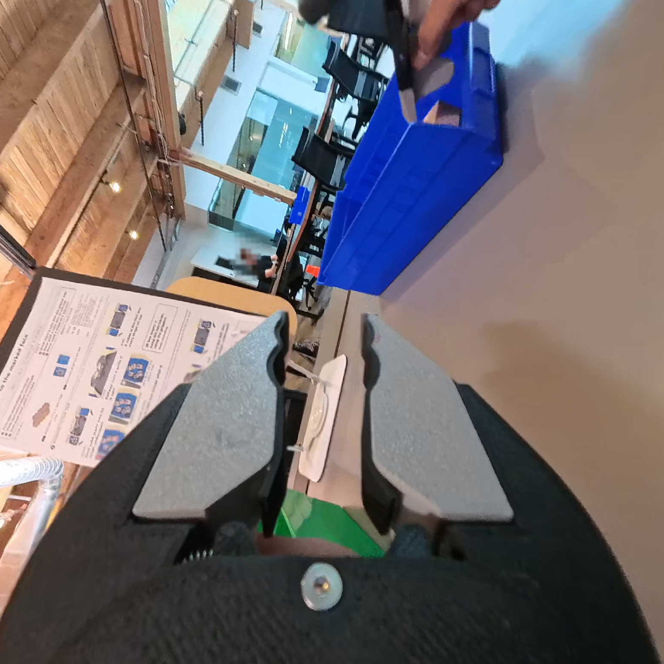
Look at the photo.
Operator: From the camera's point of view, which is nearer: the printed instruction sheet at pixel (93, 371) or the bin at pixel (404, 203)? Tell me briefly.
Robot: The bin, I think.
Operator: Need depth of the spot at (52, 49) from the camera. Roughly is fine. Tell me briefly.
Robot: Depth: 318cm.
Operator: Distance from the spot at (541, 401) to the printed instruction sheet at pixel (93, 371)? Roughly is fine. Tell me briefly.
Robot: About 61cm apart.
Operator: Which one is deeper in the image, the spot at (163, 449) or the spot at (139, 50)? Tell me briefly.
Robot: Probably the spot at (139, 50).
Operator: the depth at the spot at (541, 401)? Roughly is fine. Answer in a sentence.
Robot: I'd say 22cm.
